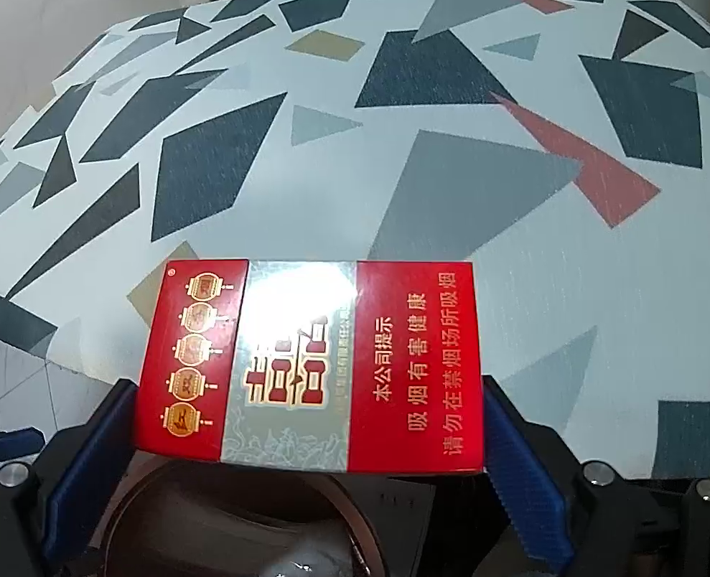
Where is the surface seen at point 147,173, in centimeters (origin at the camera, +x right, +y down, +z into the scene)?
(-16.1, -9.0, 31.0)

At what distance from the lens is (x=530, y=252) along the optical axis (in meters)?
0.207

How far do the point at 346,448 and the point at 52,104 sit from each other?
63.0 centimetres

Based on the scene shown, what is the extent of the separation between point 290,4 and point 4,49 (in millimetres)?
913

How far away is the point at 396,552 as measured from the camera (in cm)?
50.5

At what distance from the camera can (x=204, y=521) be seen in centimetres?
42.5

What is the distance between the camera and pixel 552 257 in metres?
0.204

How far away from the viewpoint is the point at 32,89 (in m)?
0.884

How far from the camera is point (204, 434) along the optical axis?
0.096 meters

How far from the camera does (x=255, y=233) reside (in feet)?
0.818

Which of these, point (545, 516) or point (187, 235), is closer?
point (545, 516)

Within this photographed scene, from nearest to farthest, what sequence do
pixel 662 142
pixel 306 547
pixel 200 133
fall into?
pixel 662 142, pixel 200 133, pixel 306 547

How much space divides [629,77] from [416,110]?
18.9cm

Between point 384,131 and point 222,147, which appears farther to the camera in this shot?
point 222,147

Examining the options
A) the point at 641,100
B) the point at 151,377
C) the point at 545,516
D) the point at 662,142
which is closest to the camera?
the point at 545,516

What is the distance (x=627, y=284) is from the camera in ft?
0.611

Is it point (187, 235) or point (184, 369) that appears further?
point (187, 235)

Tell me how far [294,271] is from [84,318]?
196 millimetres

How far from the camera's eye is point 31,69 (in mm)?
847

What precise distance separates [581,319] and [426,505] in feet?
1.462

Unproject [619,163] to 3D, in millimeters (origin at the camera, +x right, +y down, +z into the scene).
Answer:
(165, -73, 229)

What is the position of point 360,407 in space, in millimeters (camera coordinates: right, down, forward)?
(2, 27, 99)

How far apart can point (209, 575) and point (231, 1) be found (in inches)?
31.42
